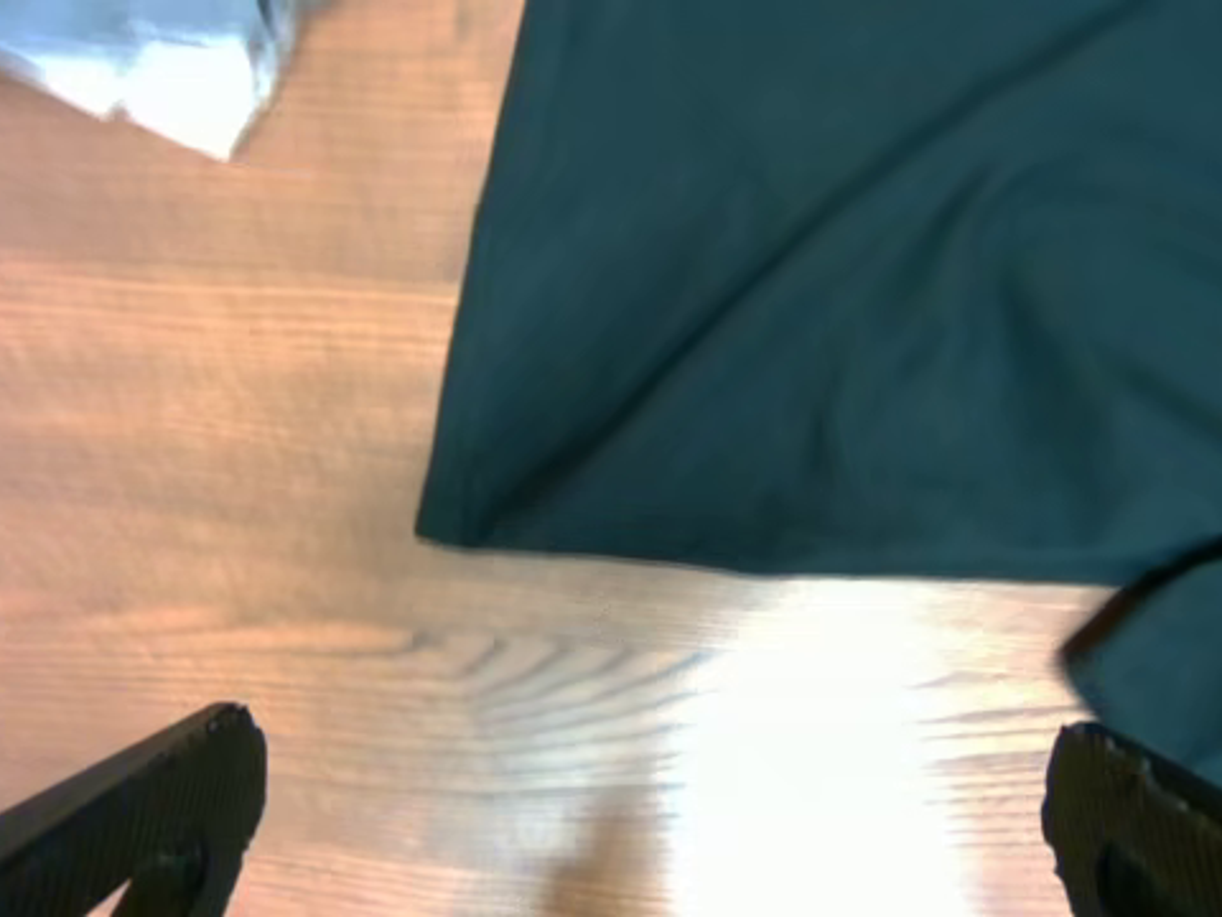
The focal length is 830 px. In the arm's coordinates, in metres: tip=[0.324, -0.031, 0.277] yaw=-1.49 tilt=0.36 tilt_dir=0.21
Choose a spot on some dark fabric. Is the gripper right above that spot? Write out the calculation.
Dark fabric: at (971, 281)
Where the gripper would land: (688, 471)
Error right in the picture ~ 0.122 m
Error up in the picture ~ 0.086 m
Picture right, in the arm's axes = (cos(yaw), sin(yaw)) = (cos(-1.49), sin(-1.49)) = (0.081, -0.997)
Picture up, in the arm's axes = (-sin(yaw), cos(yaw)) = (0.997, 0.081)
Move = error right * picture right + error up * picture up = 0.122 * (0.081, -0.997) + 0.086 * (0.997, 0.081) = (0.096, -0.115) m
New position = tip + move = (0.324, -0.031) + (0.096, -0.115) = (0.420, -0.146) m
Length of the move = sqrt(0.096**2 + (-0.115)**2) = 0.150 m
Lined up (within 0.02 m)? 0.150 >= 0.02, so no
